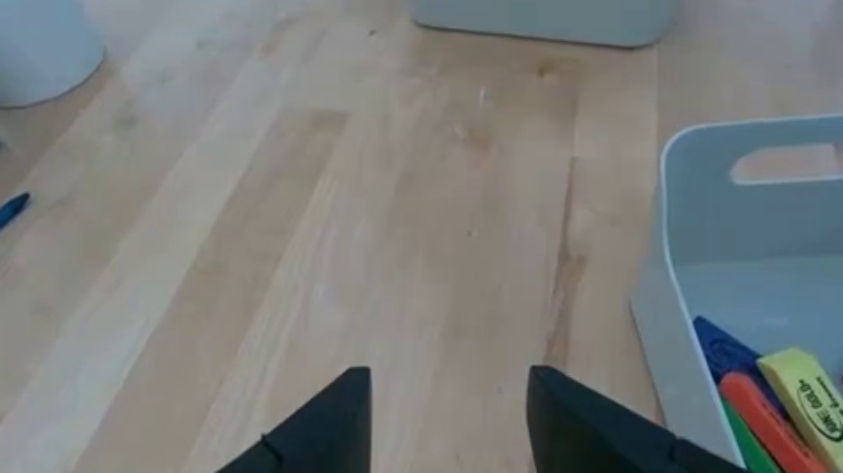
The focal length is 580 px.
Input: need to line up on the white plant pot located at (x=23, y=41), how much each way
Use cm. Answer in JSON. Use signs: + is right and down.
Output: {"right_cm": -25.4, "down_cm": -8.5}
Input: How far is it, along the gripper's heading, from the fingertips to the white plant pot located at (x=23, y=41) (cm)? Answer in JSON.
Output: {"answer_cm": 30.4}
